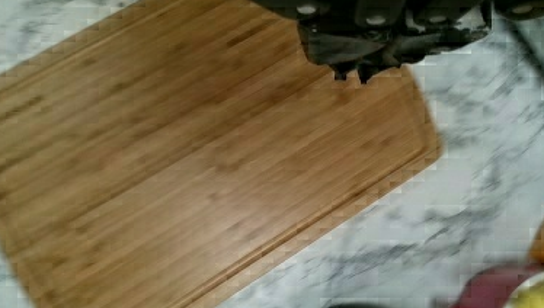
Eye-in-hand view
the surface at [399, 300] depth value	0.449 meters
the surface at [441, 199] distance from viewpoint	0.468 meters
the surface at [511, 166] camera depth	0.482 meters
